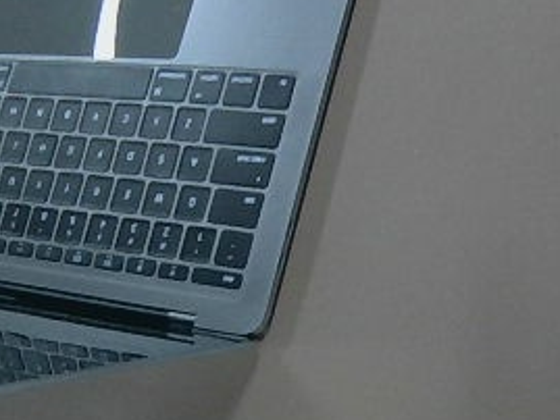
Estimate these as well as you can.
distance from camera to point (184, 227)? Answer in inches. 17.4 inches
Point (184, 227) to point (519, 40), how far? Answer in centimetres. 16.7 centimetres
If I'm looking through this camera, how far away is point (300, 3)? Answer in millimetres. 450 millimetres
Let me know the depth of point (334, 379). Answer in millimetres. 387 millimetres
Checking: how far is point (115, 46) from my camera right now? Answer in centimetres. 50.2 centimetres
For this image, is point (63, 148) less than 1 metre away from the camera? Yep
